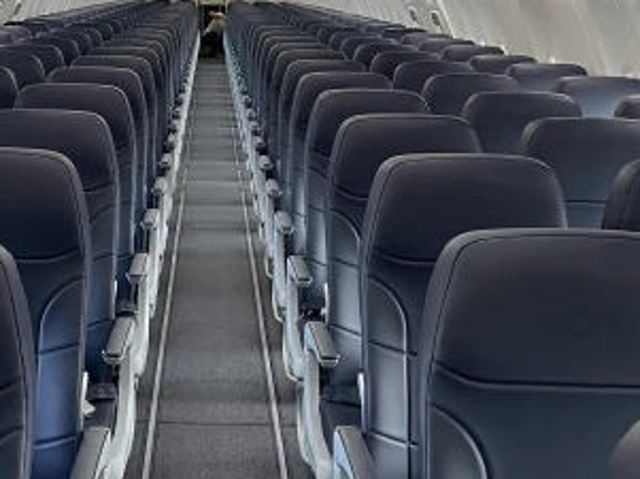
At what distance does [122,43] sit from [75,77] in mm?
4120

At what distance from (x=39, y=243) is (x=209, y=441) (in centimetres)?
203

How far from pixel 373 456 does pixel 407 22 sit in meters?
23.1

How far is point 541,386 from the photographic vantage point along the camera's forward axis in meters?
2.31

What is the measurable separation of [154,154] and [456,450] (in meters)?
5.67

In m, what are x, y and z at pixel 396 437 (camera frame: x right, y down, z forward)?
(0.21, 0.56, 3.39)

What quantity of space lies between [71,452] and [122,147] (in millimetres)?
2586

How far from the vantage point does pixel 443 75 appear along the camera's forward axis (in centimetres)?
691

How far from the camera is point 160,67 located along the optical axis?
1023 cm

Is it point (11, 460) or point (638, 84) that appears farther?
point (638, 84)

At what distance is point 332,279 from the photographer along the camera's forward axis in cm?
438

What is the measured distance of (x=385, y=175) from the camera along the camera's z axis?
3235 mm

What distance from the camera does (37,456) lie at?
3.20 metres

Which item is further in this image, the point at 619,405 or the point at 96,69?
the point at 96,69

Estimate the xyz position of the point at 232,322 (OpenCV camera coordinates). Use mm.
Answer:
(-522, 483, 6829)

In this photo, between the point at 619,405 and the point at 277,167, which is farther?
the point at 277,167

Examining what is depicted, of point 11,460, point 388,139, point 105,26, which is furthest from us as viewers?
point 105,26

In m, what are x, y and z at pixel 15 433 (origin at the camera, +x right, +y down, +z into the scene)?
(-0.56, 0.36, 2.13)

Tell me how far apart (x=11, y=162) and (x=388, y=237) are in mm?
1081

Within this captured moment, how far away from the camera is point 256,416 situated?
211 inches

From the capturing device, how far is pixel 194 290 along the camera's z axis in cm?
750

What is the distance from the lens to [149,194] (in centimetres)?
781

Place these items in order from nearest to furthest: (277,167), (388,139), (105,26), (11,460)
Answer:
(11,460) → (388,139) → (277,167) → (105,26)
